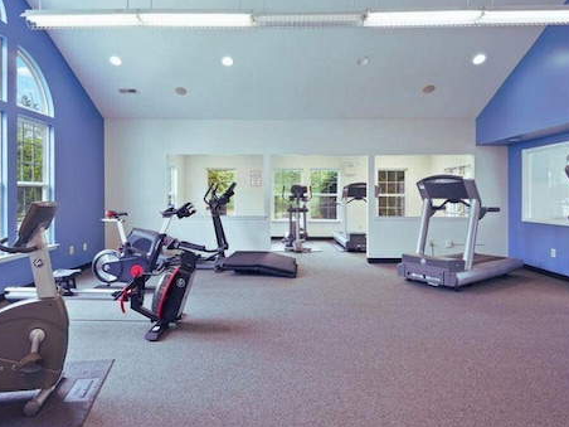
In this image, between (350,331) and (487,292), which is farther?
(487,292)

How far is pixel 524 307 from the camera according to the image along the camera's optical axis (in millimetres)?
4240

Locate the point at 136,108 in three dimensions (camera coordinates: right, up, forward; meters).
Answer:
(-2.41, 1.73, 7.01)

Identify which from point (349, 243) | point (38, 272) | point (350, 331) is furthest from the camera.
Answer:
point (349, 243)

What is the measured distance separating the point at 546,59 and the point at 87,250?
7.11 metres

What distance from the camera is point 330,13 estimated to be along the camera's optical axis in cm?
372

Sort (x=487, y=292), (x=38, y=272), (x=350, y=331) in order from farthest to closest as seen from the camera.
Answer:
1. (x=487, y=292)
2. (x=350, y=331)
3. (x=38, y=272)

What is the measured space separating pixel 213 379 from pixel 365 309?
2054 millimetres

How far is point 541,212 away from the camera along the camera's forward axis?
19.7ft

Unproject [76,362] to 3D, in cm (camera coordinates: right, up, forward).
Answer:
(-150, -108, 315)

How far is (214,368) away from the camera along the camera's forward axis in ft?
9.73

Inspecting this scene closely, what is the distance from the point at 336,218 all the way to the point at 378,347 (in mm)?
7675

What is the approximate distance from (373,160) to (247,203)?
178 inches

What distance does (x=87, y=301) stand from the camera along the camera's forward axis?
488 cm

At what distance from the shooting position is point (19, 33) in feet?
16.7

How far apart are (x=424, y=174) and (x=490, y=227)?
11.7ft

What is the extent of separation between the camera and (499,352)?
3.09 metres

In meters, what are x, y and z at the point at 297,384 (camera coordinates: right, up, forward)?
(0.09, -1.11, 2.67)

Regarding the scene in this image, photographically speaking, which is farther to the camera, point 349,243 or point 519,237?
point 349,243

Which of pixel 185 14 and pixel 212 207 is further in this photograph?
pixel 212 207

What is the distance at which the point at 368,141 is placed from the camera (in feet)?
22.9

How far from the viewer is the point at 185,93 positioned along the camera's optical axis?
6.60m

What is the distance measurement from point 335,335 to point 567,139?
14.4 ft
